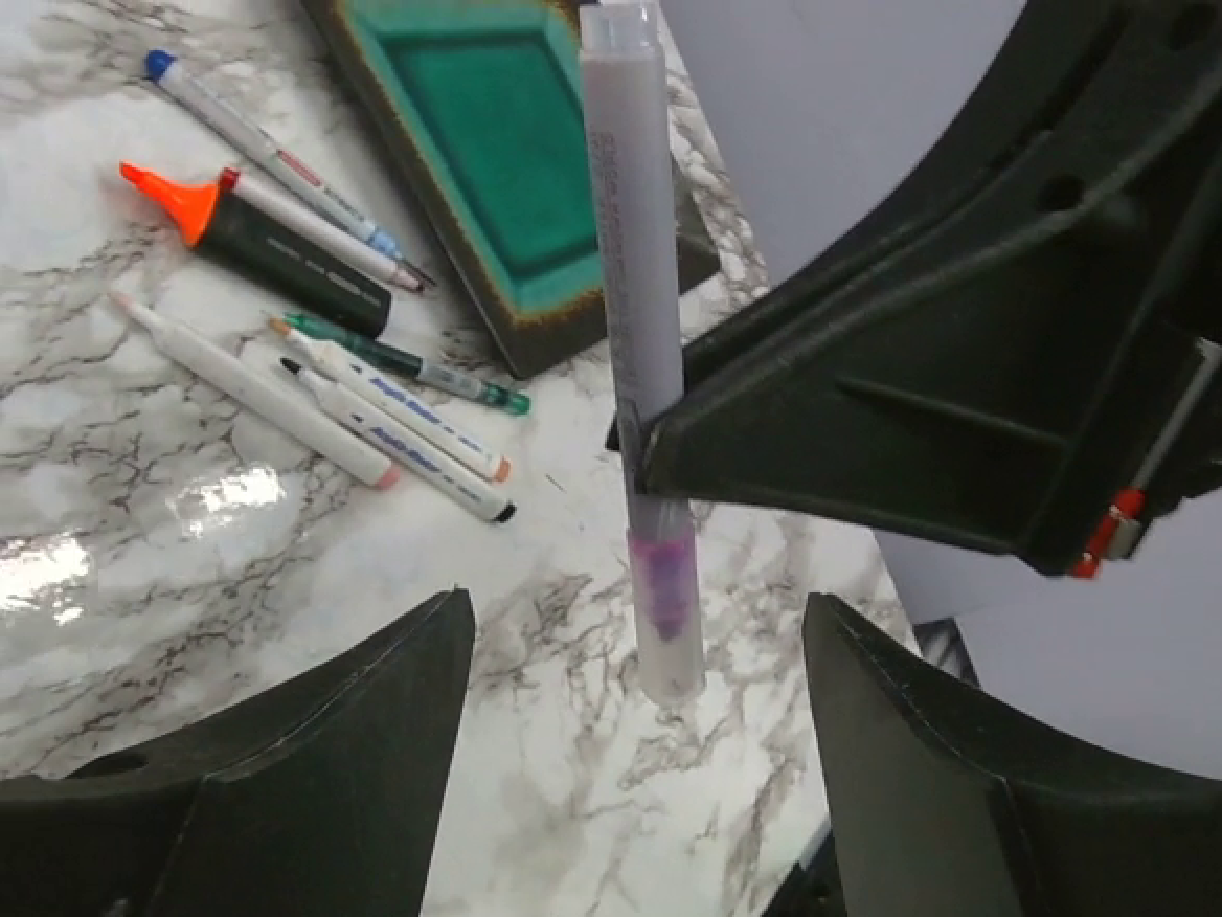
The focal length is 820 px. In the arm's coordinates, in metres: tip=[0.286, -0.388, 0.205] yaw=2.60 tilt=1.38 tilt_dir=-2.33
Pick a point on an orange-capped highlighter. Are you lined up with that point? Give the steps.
Orange-capped highlighter: pixel (233, 231)
Spot straight below the gripper: (638, 615)
Error right in the image ≈ -0.042 m
Error up in the image ≈ 0.164 m
Image right, in the arm's axes = (cos(yaw), sin(yaw)) = (cos(2.60), sin(2.60)) = (-0.857, 0.516)
Image up, in the arm's axes = (-sin(yaw), cos(yaw)) = (-0.516, -0.857)
Move = error right × image right + error up × image up = -0.042 × (-0.857, 0.516) + 0.164 × (-0.516, -0.857) = (-0.049, -0.162) m
Target = tip + move = (0.286, -0.388) + (-0.049, -0.162) = (0.237, -0.550) m
Distance to move = √((-0.049)² + (-0.162)²) = 0.169 m
Lined up (within 0.02 m)? 0.169 ≥ 0.02, so no
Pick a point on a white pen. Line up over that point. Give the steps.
White pen: pixel (176, 340)
Spot straight below the gripper: (638, 615)
Error right in the image ≈ -0.046 m
Error up in the image ≈ 0.118 m
Image right, in the arm's axes = (cos(yaw), sin(yaw)) = (cos(2.60), sin(2.60)) = (-0.857, 0.516)
Image up, in the arm's axes = (-sin(yaw), cos(yaw)) = (-0.516, -0.857)
Move = error right × image right + error up × image up = -0.046 × (-0.857, 0.516) + 0.118 × (-0.516, -0.857) = (-0.021, -0.125) m
Target = tip + move = (0.286, -0.388) + (-0.021, -0.125) = (0.265, -0.513) m
Distance to move = √((-0.021)² + (-0.125)²) = 0.127 m
Already lined up (within 0.02 m)? 0.127 ≥ 0.02, so no
